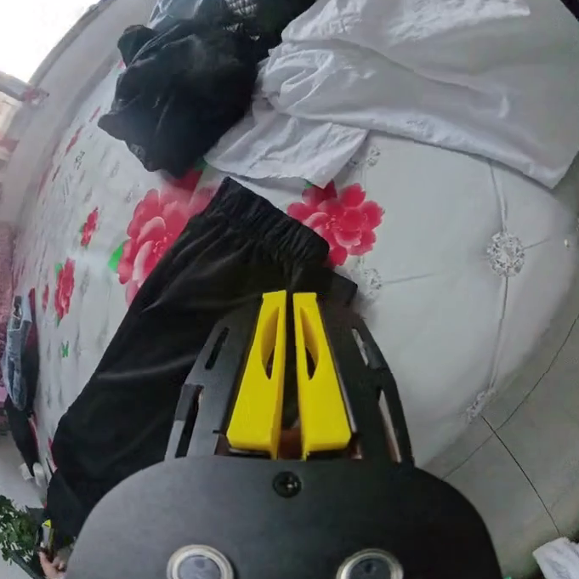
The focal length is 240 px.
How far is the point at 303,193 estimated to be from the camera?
196 millimetres

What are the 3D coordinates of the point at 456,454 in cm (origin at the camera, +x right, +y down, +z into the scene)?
(12.1, 11.4, 12.0)

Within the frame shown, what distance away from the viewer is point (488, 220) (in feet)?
0.456

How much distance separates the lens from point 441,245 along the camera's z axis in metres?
0.150

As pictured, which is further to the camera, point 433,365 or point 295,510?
point 433,365

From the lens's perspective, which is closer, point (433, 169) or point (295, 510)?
point (295, 510)

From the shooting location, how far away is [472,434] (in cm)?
11.9

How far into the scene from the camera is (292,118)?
0.660 feet

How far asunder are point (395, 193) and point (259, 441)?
0.606ft

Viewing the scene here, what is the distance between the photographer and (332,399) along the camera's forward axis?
0.222 feet

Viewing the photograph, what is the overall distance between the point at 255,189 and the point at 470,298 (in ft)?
0.657

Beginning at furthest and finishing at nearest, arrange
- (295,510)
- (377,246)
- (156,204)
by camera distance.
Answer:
(156,204) > (377,246) > (295,510)

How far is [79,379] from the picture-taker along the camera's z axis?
30.7 cm

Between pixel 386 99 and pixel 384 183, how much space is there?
86 millimetres

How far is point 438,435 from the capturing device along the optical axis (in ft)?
0.421

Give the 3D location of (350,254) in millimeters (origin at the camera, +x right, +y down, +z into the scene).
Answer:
(46, -26, 173)

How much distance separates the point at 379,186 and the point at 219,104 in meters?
0.188

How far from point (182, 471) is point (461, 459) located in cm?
18.4

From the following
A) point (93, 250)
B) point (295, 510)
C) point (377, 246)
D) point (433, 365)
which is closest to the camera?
point (295, 510)

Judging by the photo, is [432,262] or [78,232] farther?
[78,232]

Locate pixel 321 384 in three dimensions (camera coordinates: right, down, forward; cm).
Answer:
(1.1, 3.0, 7.2)

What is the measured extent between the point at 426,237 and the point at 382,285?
49mm

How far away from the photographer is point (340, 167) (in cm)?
18.2
